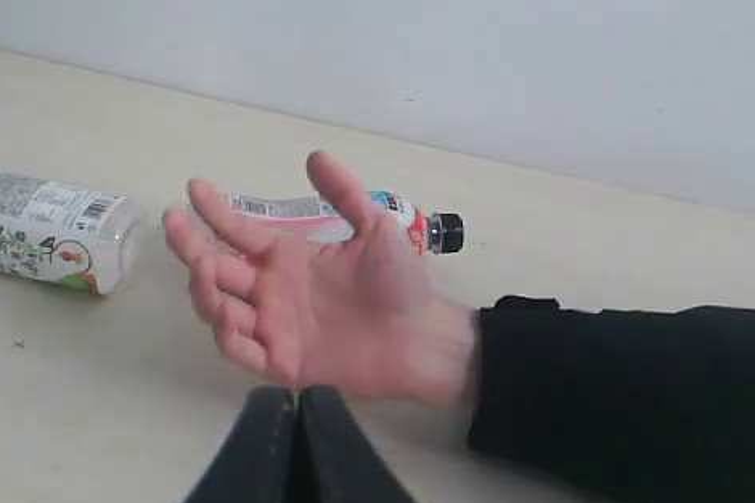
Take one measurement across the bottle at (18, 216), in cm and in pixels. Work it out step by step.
Actual span ≈ 6.8 cm
Endpoints: (6, 271), (28, 177)
Span in pixels = √((28 - 6)² + (271 - 177)²) = 97 px
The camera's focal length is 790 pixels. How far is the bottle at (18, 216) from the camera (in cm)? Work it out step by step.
Distance = focal length · actual span / span in pixels = 790 · 6.8 / 97 = 55.4 cm
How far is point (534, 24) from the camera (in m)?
0.671
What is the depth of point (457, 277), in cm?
61.0
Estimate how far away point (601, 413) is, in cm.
37.9
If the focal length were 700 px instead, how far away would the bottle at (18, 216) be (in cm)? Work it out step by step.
Distance = focal length · actual span / span in pixels = 700 · 6.8 / 97 = 49.1 cm
